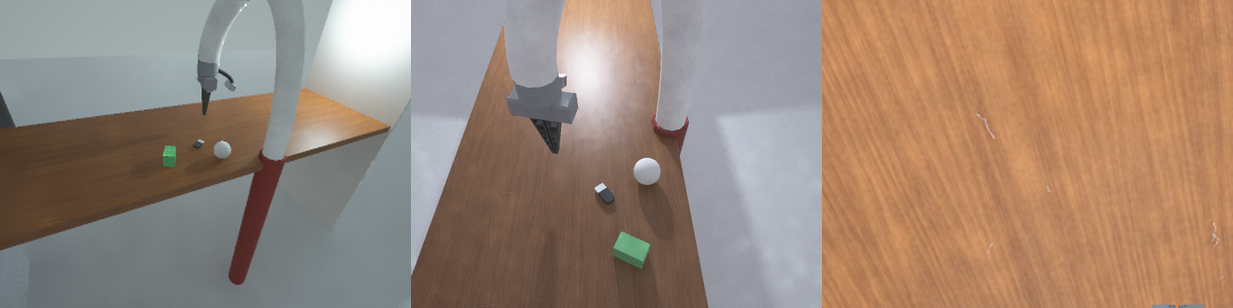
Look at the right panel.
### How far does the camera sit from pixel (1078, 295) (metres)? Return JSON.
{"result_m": 0.203}

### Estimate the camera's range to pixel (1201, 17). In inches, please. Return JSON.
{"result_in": 5.8}

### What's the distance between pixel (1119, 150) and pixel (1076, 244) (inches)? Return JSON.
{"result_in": 1.7}

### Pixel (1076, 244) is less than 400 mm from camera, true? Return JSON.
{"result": true}

